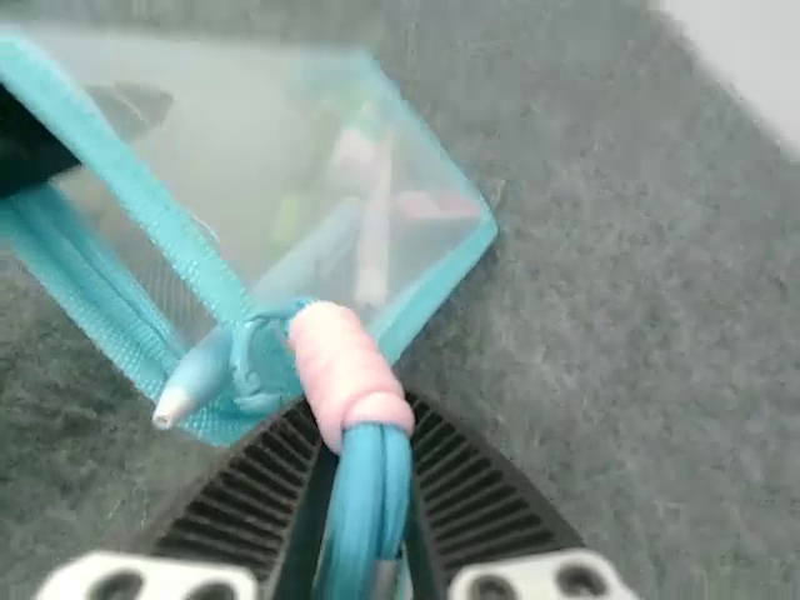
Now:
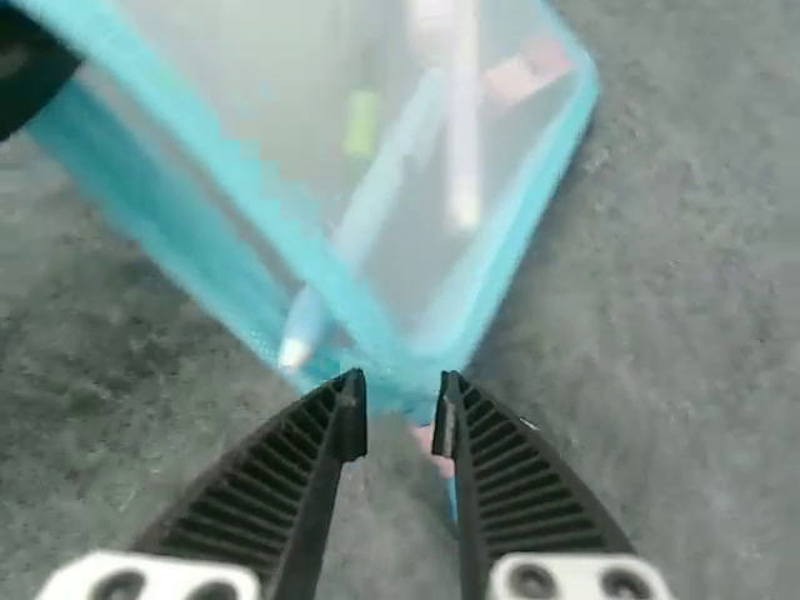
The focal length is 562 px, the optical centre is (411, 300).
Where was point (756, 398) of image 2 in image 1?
[654, 374]
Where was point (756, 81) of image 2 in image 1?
[623, 119]
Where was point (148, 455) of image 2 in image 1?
[132, 467]
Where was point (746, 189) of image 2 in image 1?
[625, 205]
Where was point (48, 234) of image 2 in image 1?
[35, 285]
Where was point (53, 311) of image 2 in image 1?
[42, 349]
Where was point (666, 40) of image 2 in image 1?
[545, 92]
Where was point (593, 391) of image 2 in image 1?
[515, 380]
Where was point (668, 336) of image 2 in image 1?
[573, 329]
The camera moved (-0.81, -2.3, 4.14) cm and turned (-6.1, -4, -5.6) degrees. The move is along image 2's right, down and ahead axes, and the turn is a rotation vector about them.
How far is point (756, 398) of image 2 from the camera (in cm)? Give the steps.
Match in image 1: (654, 374)
Lens distortion: small
With the camera's turn undone = (654, 374) rotated by (6.1, 4, 5.6) degrees = (693, 341)
Disparity in x = 693 − 756 = -63 px
Pixels from centre = 693 − 411 = 282 px
Depth = (focal length × move right − pixels from centre × move ahead) ÷ disparity = (562 × (-0.81) − 282 × 4.14) ÷ (-63) = (-455.22 − 1167.48) ÷ (-63) = -1622.7 ÷ (-63) = 25.8 cm
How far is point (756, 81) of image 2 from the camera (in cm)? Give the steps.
Match in image 1: (623, 119)
Lens distortion: small
With the camera's turn undone = (623, 119) rotated by (6.1, 4, 5.6) degrees = (700, 69)
Disparity in x = 700 − 756 = -56 px
Pixels from centre = 700 − 411 = 289 px
Depth = (focal length × move right − pixels from centre × move ahead) ÷ disparity = (562 × (-0.81) − 289 × 4.14) ÷ (-56) = (-455.22 − 1196.46) ÷ (-56) = -1651.68 ÷ (-56) = 29.5 cm
